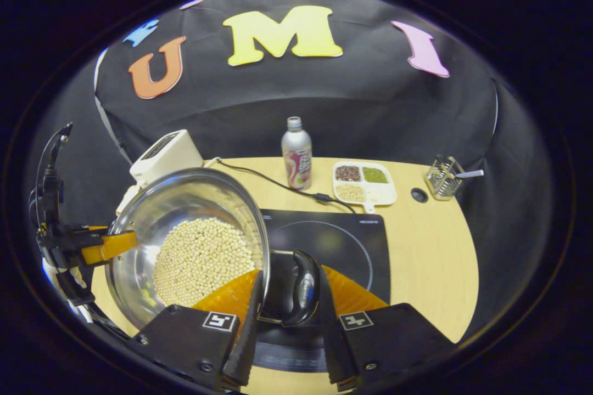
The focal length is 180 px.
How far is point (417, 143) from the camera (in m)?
0.487
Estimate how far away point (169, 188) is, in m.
0.213
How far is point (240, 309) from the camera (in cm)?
7.9
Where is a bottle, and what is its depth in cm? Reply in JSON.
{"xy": [296, 143], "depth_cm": 33.8}
